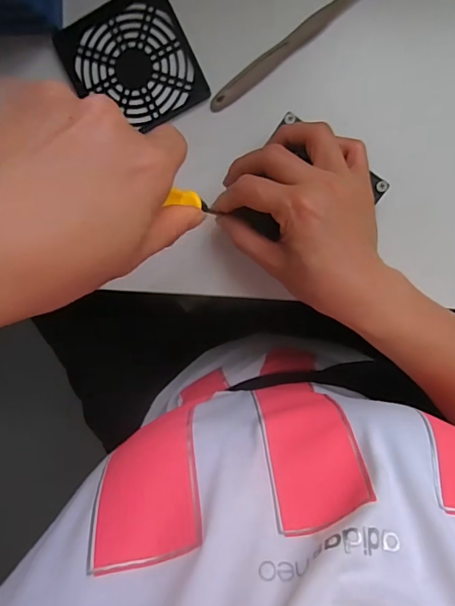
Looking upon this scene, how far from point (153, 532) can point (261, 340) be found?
32.9cm

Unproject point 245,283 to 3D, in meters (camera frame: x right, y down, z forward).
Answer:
(0.016, -0.016, 0.370)

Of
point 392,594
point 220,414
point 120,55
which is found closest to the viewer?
point 392,594

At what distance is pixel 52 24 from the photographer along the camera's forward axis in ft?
1.151

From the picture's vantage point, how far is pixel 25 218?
0.153 m

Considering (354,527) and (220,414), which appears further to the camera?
(220,414)

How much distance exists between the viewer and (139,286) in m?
0.370

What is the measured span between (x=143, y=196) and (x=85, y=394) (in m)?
0.512

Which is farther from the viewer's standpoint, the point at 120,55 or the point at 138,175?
the point at 120,55

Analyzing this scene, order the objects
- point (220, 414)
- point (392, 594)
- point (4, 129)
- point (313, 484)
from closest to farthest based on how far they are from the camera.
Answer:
point (4, 129), point (392, 594), point (313, 484), point (220, 414)

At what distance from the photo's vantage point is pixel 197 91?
0.352 m

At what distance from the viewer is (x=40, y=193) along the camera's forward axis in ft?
0.508

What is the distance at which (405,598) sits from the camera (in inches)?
7.46

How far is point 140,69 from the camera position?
1.175 ft

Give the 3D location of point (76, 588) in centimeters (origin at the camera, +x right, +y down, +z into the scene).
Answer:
(-6.6, 12.5, 19.7)

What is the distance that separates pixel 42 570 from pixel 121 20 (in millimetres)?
378

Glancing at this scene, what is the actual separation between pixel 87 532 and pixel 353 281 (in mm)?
205

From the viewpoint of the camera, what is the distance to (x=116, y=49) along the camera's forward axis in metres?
0.360

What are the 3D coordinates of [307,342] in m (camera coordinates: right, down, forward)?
(0.094, 0.046, 0.512)

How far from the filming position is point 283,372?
43.4 centimetres

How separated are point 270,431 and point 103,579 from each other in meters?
0.120

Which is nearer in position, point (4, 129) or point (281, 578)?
point (4, 129)

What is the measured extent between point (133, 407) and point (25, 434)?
43.05 inches
